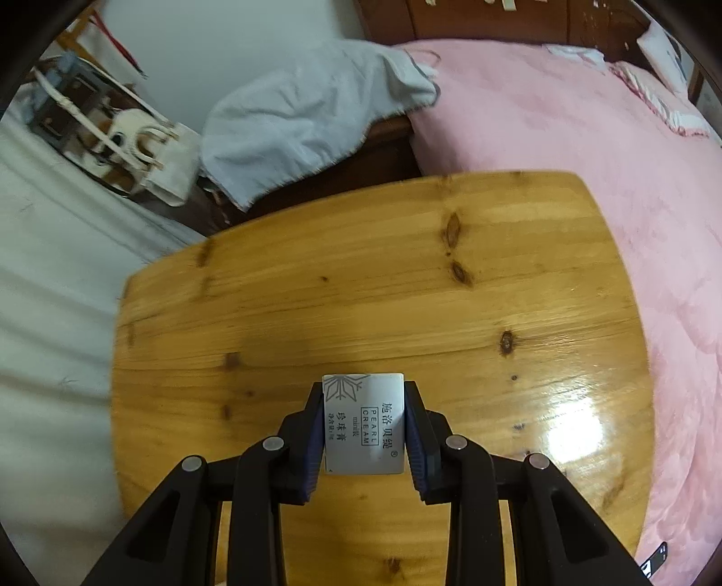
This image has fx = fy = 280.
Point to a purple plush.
not in this picture
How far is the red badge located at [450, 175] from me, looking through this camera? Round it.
not in the image
